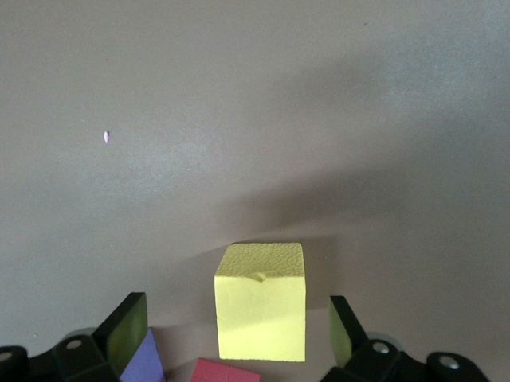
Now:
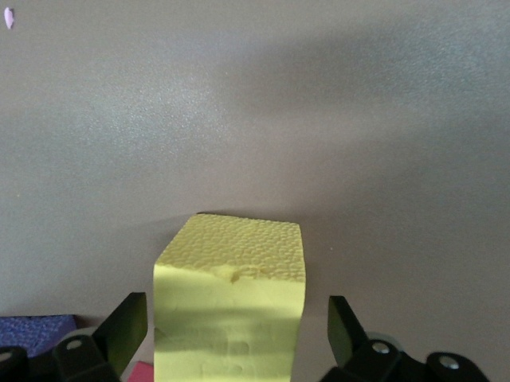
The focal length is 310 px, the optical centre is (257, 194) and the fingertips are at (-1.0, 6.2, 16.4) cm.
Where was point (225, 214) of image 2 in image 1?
[251, 242]
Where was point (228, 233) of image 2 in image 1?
[254, 254]
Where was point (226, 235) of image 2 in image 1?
[254, 255]
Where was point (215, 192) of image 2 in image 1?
[242, 227]
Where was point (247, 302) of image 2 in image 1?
[271, 295]
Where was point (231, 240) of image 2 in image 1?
[257, 258]
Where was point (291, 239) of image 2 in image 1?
[295, 253]
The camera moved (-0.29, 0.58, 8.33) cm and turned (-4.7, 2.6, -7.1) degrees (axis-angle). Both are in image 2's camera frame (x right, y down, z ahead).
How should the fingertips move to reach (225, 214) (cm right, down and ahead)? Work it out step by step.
Match in image 1: (251, 242)
Lens distortion: small
Without the rotation = (251, 242) rotated by (4.7, -2.6, 7.1) degrees = (233, 214)
Parallax in x = 233 - 225 = 8 px, too small to triangulate
Depth: about 17.3 cm
Right of the camera = (x - centre x) * depth / focal length = (225 - 257) * 17.3 / 310 = -1.8 cm
Down from the camera = (y - centre y) * depth / focal length = (214 - 194) * 17.3 / 310 = 1.1 cm
Offset = (right, down, depth) - fingertips = (-1.8, 1.1, 17.3) - (-1.0, 6.2, 16.4) = (-0.8, -5.1, 0.9) cm
Would the fingertips close on that exact spot? no
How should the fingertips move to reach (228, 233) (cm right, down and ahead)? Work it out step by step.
Match in image 1: (254, 254)
Lens distortion: small
Without the rotation = (254, 254) rotated by (4.7, -2.6, 7.1) degrees = (234, 226)
Parallax in y = 226 - 233 = -7 px, too small to triangulate
Depth: about 15.1 cm
Right of the camera = (x - centre x) * depth / focal length = (228 - 257) * 15.1 / 310 = -1.4 cm
Down from the camera = (y - centre y) * depth / focal length = (233 - 194) * 15.1 / 310 = 1.9 cm
Offset = (right, down, depth) - fingertips = (-1.4, 1.9, 15.1) - (-1.0, 6.2, 16.4) = (-0.4, -4.3, -1.3) cm
Would the fingertips close on that exact spot? no
